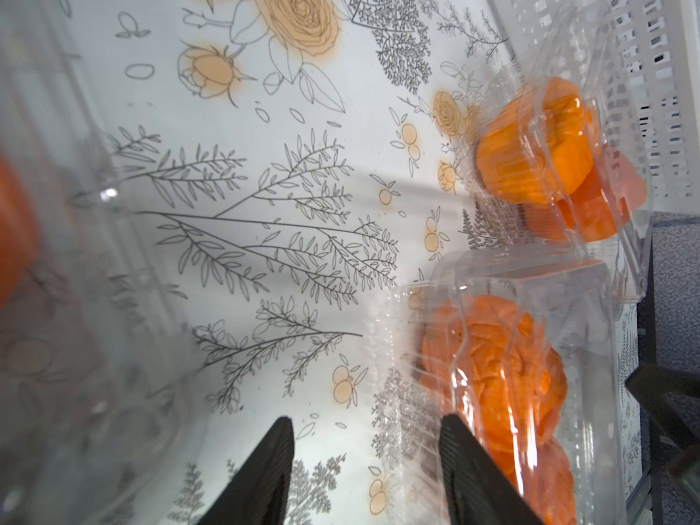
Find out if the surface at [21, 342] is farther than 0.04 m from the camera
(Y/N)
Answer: Y
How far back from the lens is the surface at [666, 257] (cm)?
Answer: approximately 50.2 cm
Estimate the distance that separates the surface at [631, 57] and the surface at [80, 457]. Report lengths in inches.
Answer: approximately 13.3 in
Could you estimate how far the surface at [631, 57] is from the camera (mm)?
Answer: approximately 189 mm
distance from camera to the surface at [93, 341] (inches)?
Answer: approximately 3.5 in
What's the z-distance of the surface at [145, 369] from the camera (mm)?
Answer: approximately 96 mm
